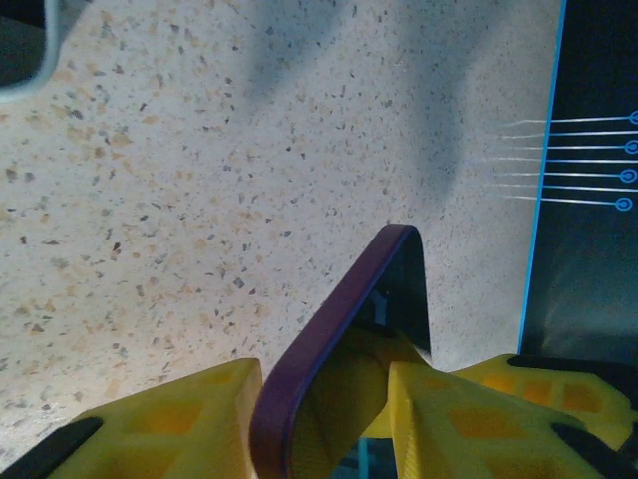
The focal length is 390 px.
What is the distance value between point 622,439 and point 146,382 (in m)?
0.14

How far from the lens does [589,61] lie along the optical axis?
0.52 metres

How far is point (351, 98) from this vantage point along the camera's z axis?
17.2 cm

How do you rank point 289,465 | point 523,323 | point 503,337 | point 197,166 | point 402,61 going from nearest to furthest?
point 289,465 → point 197,166 → point 402,61 → point 503,337 → point 523,323

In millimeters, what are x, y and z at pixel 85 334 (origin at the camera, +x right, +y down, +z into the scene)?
(-60, 25, 99)

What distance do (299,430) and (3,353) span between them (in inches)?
2.81

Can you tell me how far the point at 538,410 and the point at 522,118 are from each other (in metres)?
0.41

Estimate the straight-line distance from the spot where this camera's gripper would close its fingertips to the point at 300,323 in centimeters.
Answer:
7.4

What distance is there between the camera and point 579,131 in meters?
0.53

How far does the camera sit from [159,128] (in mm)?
108

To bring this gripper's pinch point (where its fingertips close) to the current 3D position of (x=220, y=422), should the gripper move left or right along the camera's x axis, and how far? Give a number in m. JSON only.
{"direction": "left", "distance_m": 0.018}

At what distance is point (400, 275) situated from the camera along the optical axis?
9.5 centimetres

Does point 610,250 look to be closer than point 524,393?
No

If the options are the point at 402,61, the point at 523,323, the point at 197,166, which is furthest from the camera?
the point at 523,323

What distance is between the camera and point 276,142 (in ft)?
0.47

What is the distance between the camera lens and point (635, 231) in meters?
0.50

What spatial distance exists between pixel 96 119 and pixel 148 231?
3.1cm

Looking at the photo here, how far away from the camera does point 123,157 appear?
101 mm

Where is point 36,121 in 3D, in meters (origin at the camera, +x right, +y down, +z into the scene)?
(-0.063, -0.026, 0.086)

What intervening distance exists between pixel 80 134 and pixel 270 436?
82mm

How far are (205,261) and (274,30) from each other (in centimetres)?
8.3

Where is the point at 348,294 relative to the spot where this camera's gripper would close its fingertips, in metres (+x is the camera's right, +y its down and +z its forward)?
(0.005, -0.023, -0.015)

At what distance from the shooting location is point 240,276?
0.14 meters

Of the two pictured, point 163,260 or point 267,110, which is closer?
point 163,260

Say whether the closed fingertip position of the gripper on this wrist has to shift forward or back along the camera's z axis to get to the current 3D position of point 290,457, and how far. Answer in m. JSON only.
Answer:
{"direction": "back", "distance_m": 0.030}

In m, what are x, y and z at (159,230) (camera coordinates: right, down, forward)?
(-0.046, -0.003, 0.111)

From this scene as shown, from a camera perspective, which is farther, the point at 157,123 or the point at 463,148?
the point at 463,148
